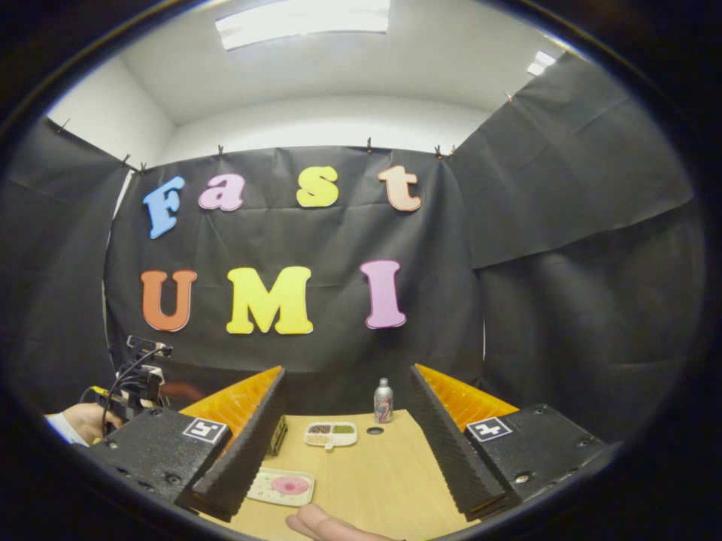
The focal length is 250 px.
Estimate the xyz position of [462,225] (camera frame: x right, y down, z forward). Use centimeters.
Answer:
(46.3, -23.1, 102.5)

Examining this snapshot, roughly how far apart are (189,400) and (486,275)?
4.584 ft

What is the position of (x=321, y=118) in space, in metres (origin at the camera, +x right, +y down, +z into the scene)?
(-0.241, -1.158, 1.306)

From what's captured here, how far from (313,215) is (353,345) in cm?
60.8

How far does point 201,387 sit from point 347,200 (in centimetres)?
110.8

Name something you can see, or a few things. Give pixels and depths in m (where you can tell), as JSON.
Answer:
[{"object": "pale rectangular plate", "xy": [281, 486]}, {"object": "divided dish", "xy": [329, 433], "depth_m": 0.571}]

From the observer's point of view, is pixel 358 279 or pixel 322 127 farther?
pixel 322 127

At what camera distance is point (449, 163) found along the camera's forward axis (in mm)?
1097

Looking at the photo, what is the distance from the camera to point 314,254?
0.94 meters

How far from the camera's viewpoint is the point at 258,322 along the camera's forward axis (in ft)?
2.79

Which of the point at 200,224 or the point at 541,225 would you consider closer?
the point at 541,225

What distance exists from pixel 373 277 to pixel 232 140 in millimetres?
1330

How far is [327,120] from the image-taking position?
4.259 feet

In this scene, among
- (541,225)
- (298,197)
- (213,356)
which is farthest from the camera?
(298,197)

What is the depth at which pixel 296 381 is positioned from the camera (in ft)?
2.65

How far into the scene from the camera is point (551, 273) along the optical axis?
1.883 feet

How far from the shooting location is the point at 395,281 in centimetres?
94.3

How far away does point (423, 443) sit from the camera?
48.8cm
